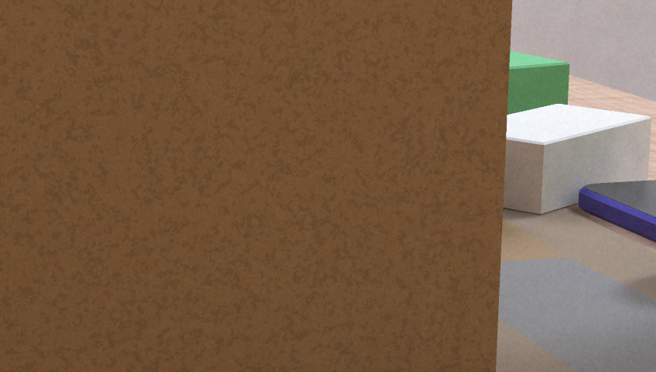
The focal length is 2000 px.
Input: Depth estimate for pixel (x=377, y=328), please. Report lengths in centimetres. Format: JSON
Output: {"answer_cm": 41.4}
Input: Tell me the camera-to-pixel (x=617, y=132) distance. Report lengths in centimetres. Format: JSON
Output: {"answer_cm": 73.5}
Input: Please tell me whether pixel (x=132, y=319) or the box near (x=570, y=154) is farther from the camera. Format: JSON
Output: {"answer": "box near (x=570, y=154)"}
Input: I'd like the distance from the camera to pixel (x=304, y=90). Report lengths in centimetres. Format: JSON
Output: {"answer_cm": 39.9}
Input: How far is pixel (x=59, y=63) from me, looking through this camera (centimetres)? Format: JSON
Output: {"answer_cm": 38.5}
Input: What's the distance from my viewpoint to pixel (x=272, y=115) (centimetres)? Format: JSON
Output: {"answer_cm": 39.9}
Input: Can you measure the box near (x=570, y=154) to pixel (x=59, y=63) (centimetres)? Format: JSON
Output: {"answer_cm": 35.3}
